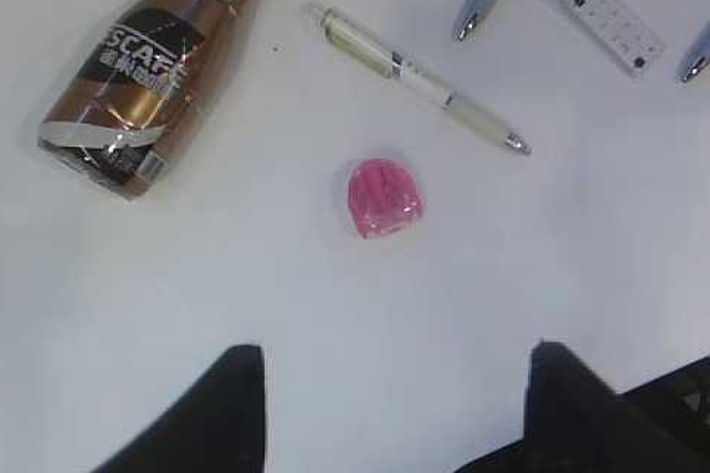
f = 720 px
<question>Does the pink translucent pencil sharpener lie closer than 5 inches to the tips of the claw?</question>
<answer>No.</answer>
